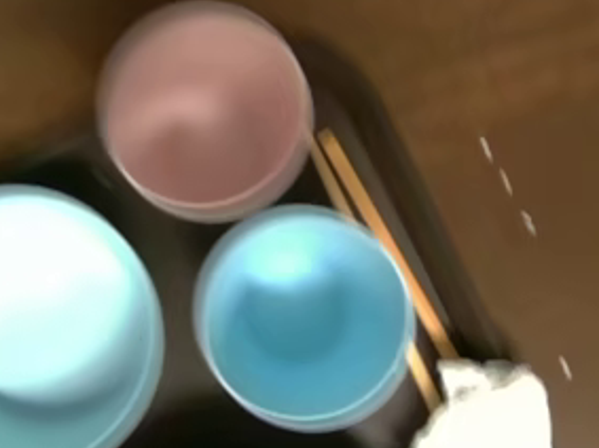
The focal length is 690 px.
Grasp planning: width of the light-blue cup located at (301, 311)?
(A) 11.7 centimetres (B) 3.1 centimetres (C) 7.5 centimetres (D) 4.8 centimetres
C

Tell me the distance between the light-blue cup located at (301, 311) and the pink cup located at (204, 91).
(A) 20.8 centimetres (B) 30.2 centimetres (C) 14.4 centimetres (D) 9.9 centimetres
D

Need depth of the pink cup located at (204, 91) from the camera.
(A) 6.4 centimetres (B) 26.5 centimetres (C) 13.0 centimetres (D) 3.1 centimetres
B

